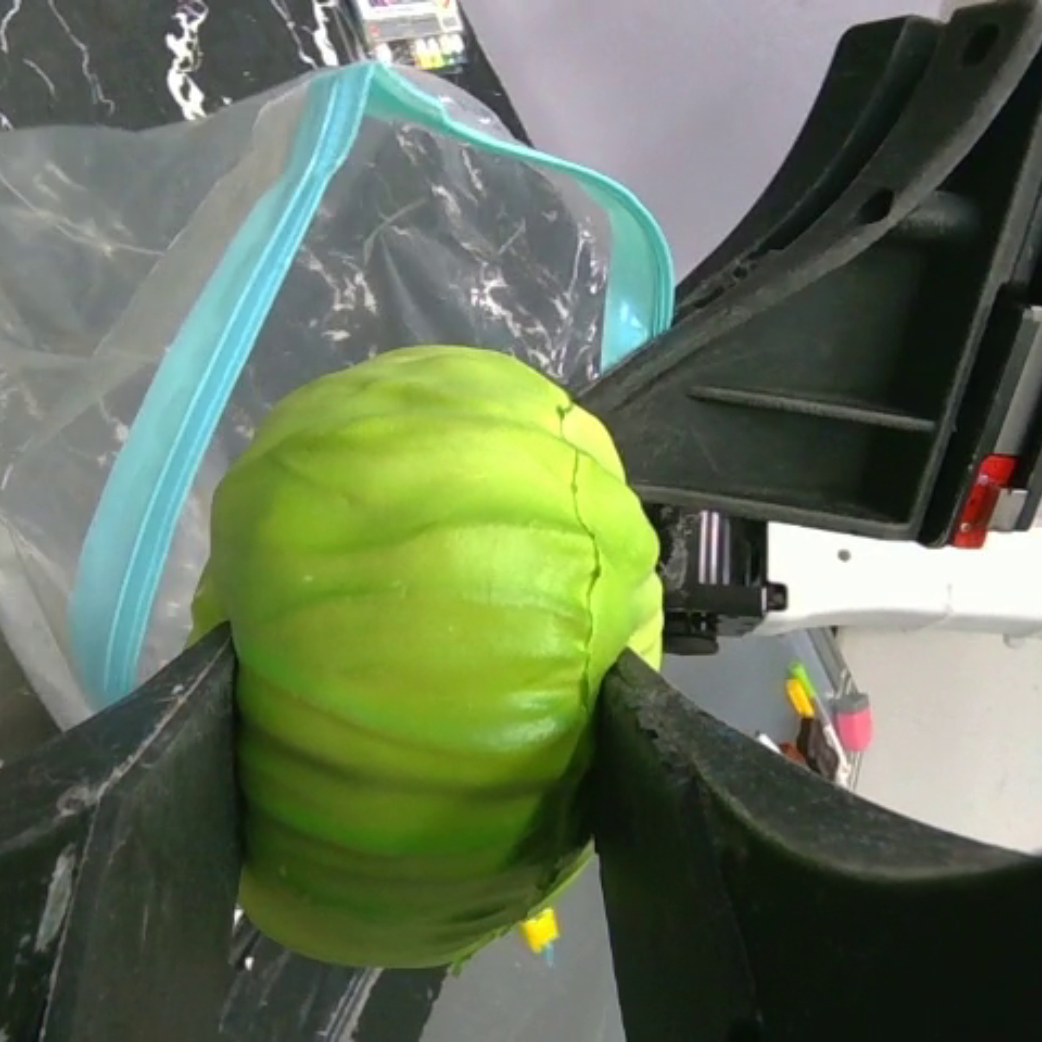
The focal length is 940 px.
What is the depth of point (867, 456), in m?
0.195
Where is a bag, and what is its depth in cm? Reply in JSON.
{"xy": [87, 287], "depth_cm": 36.2}
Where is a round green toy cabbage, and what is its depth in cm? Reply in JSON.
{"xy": [433, 587], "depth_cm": 11.3}
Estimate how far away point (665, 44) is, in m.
0.590
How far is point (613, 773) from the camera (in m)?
0.116
